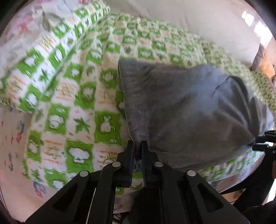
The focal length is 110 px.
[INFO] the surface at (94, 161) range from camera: 4.6 inches
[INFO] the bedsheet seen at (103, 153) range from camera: 4.8 inches
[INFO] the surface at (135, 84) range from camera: 6.0 inches
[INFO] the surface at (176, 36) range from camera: 10.4 inches
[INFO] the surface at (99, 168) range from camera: 4.5 inches
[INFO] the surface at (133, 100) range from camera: 5.6 inches
